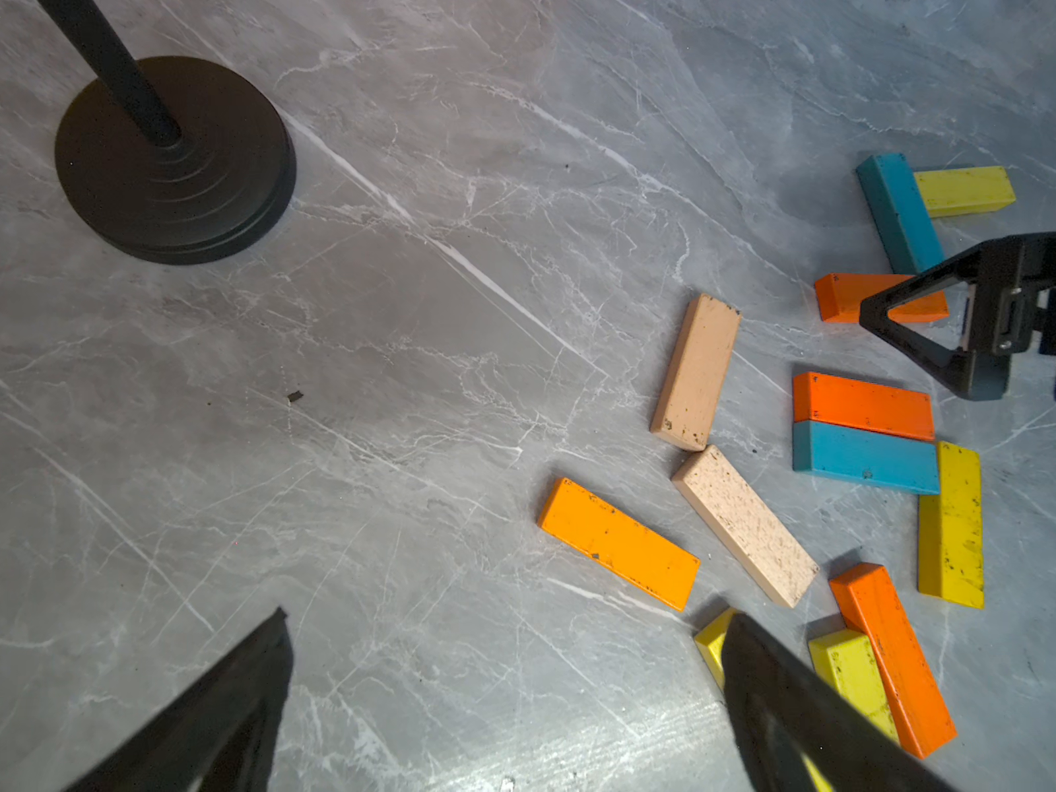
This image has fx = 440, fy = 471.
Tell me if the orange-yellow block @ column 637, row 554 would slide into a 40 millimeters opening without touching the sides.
yes
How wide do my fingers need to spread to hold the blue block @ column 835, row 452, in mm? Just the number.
31
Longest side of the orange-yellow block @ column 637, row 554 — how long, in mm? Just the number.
88
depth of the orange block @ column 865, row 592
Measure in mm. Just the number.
250
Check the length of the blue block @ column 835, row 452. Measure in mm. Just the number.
90
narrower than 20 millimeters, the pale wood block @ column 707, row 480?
no
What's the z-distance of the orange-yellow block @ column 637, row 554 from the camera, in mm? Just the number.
232
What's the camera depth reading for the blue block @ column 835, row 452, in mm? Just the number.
264
